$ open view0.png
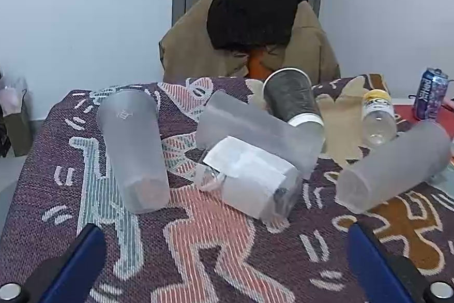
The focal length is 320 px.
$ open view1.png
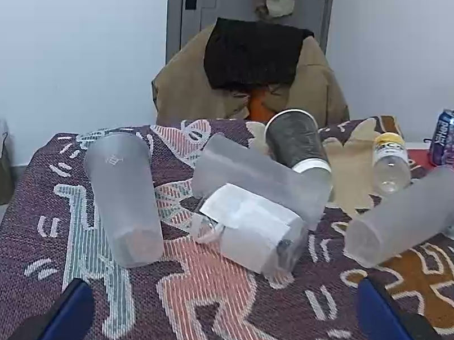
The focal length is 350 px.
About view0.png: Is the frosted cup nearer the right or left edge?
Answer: left
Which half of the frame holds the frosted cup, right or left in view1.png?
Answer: left
